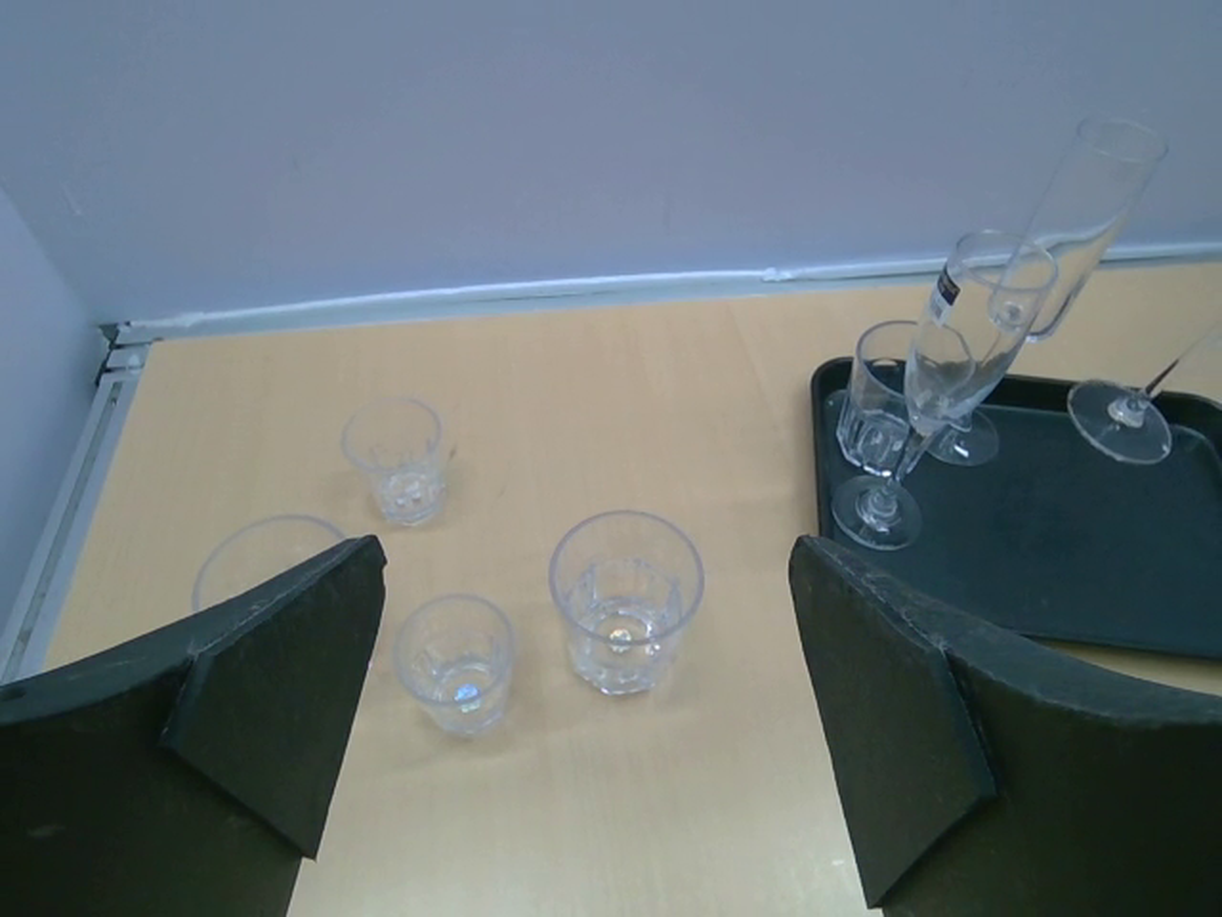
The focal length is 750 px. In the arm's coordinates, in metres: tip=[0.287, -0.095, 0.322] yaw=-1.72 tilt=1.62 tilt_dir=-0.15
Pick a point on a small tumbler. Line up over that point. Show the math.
Small tumbler: pixel (392, 438)
Where the gripper would land: (587, 905)
Offset right in the image ~ -0.137 m
Offset up in the image ~ 0.268 m
Image right, in the arm's axes = (cos(yaw), sin(yaw)) = (cos(-1.72), sin(-1.72)) = (-0.149, -0.989)
Image up, in the arm's axes = (-sin(yaw), cos(yaw)) = (0.989, -0.149)
Move = offset right * image right + offset up * image up = -0.137 * (-0.149, -0.989) + 0.268 * (0.989, -0.149) = (0.285, 0.096) m
Goal = tip + move = (0.287, -0.095) + (0.285, 0.096) = (0.572, 0.001) m
Length of the move = sqrt(0.285**2 + 0.096**2) = 0.301 m
Lined up to begin with (within 0.02 m)? 0.301 >= 0.02, so no
